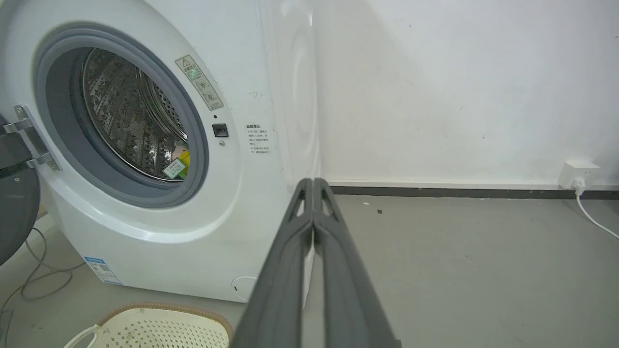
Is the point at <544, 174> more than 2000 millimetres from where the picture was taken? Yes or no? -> No.
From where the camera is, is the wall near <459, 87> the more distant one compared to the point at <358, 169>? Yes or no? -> No.
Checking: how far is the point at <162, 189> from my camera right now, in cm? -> 55.0 centimetres.
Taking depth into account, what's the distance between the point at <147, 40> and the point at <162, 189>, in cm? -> 33.8 centimetres.
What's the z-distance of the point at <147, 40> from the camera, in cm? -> 32.5 centimetres.
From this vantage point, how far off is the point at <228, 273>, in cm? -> 54.0 centimetres.
